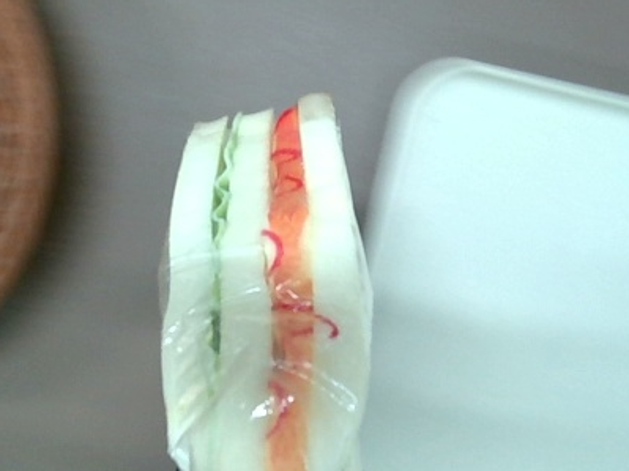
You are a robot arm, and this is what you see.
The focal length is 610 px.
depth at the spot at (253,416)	4.8 in.
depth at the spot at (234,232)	5.4 in.
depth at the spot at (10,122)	13.3 in.
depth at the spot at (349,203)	5.5 in.
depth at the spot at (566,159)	13.6 in.
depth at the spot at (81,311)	14.4 in.
